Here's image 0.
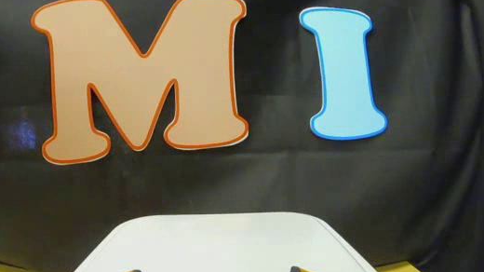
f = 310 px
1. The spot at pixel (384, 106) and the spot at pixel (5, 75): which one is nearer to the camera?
Checking the spot at pixel (384, 106) against the spot at pixel (5, 75), the one with less depth is the spot at pixel (5, 75).
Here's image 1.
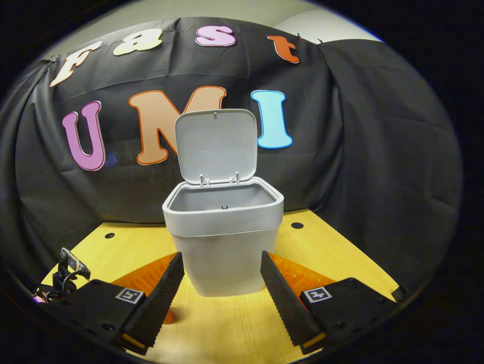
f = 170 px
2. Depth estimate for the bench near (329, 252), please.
Seen from the camera, the bench near (329, 252) lies at a depth of 45.4cm.
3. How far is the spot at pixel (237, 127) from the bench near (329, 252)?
The 3D distance between the spot at pixel (237, 127) and the bench near (329, 252) comes to 53.1cm.
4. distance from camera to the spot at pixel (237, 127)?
Looking through the camera, the spot at pixel (237, 127) is about 35.4cm away.
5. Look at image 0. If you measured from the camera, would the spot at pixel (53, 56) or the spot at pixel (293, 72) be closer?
Between the spot at pixel (53, 56) and the spot at pixel (293, 72), the one that comes first in depth is the spot at pixel (53, 56).
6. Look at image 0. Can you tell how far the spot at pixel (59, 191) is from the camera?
The spot at pixel (59, 191) lies at roughly 43.4cm from the camera.
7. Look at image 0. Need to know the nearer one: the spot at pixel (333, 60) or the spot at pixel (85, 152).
When the spot at pixel (333, 60) and the spot at pixel (85, 152) are compared by distance to the camera, the closer is the spot at pixel (85, 152).
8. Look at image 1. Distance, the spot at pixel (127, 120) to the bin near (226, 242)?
The segment joining the spot at pixel (127, 120) and the bin near (226, 242) has a length of 54.1cm.
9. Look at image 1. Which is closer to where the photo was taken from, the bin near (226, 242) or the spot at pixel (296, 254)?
In the comparison between the bin near (226, 242) and the spot at pixel (296, 254), the closer to the camera is the bin near (226, 242).
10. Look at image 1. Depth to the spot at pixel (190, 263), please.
The distance between the lens and the spot at pixel (190, 263) is 24.8cm.
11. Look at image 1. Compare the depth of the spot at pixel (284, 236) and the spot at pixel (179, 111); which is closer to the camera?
Looking at the spot at pixel (284, 236) and the spot at pixel (179, 111), the camera sits closer to the spot at pixel (179, 111).
